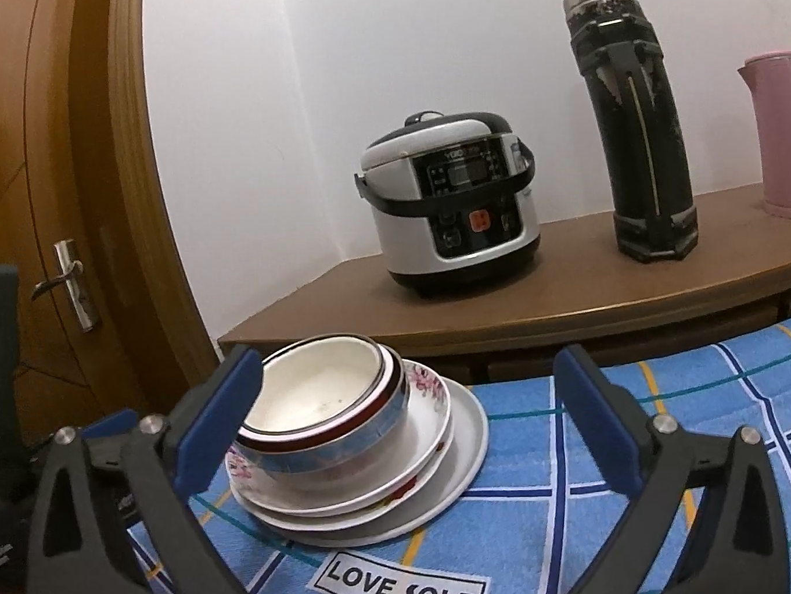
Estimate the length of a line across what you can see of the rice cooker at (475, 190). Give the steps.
Actual size ≈ 19.3 cm
Edge pixels: (373, 216), (532, 177)
Apparent size = √((532 - 373)² + (216 - 177)²) = 164 px
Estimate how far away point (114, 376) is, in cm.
43.1
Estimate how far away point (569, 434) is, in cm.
20.2
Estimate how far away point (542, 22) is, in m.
0.55
